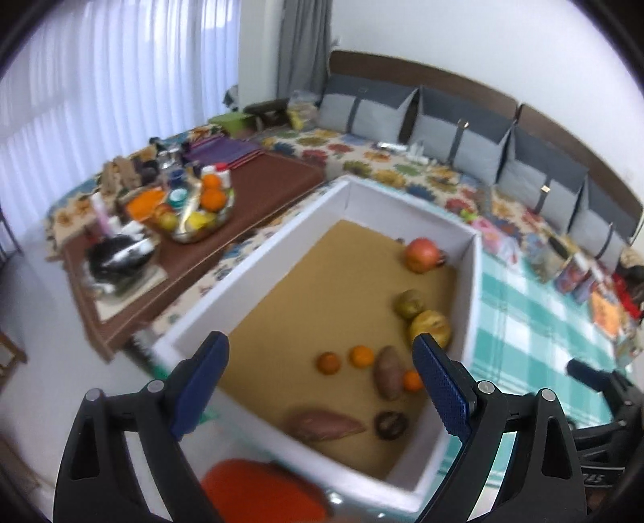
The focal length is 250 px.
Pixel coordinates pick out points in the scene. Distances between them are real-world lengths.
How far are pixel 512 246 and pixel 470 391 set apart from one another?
68.0cm

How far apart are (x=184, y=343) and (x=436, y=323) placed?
33.3 cm

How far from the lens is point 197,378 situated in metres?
0.075

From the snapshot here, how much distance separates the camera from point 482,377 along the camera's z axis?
1.038 ft

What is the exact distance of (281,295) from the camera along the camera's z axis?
0.403m

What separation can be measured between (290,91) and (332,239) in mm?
1452

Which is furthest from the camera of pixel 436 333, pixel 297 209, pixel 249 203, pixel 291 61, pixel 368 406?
pixel 291 61

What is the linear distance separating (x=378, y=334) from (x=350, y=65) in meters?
1.687

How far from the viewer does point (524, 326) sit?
0.387 metres

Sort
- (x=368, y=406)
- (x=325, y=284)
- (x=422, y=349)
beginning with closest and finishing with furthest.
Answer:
(x=422, y=349) < (x=368, y=406) < (x=325, y=284)

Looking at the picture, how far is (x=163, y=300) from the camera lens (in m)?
0.499

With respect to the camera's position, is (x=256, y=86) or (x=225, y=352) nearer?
(x=225, y=352)

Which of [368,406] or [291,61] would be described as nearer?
[368,406]

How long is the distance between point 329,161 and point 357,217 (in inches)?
23.80

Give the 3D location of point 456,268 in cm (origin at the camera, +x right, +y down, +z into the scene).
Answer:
(29.9, 0.6, 48.3)

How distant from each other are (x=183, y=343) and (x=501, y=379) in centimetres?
48.7

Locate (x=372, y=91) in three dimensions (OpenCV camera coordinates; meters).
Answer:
(0.317, -1.029, 1.178)

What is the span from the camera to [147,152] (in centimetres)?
83.0

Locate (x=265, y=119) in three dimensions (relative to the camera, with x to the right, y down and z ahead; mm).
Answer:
(-321, -872, 1272)

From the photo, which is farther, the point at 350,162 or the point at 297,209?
the point at 350,162

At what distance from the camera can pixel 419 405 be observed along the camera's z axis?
285 mm

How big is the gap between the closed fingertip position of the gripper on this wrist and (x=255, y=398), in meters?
0.219

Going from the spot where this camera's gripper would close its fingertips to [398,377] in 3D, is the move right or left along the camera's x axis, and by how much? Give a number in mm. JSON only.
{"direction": "right", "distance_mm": 103}

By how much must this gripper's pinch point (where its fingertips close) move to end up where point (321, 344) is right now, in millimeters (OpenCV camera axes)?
(4, 78, 216)

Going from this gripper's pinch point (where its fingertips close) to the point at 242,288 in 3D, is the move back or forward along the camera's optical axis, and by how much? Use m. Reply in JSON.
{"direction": "forward", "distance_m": 0.192}

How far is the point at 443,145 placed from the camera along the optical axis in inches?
43.46

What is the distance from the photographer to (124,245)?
0.472 meters
